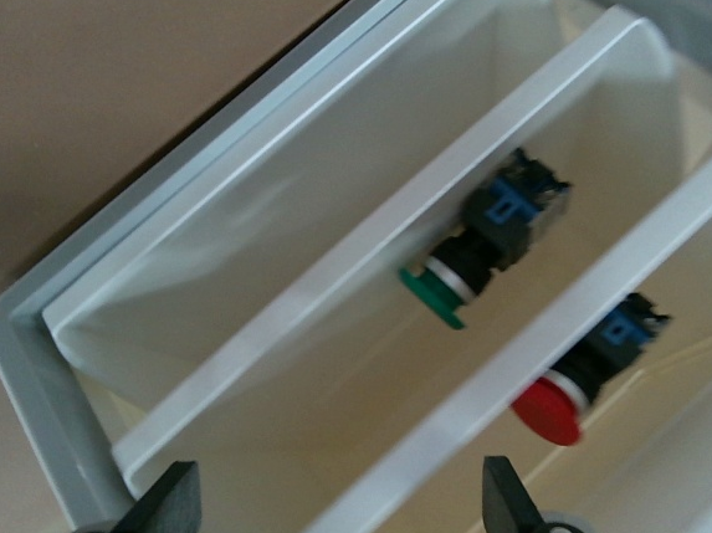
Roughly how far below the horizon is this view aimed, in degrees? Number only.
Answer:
25
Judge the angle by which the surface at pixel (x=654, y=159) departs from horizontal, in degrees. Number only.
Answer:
73
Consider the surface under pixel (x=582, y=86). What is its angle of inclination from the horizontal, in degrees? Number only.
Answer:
2
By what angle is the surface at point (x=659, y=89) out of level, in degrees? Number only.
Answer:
63
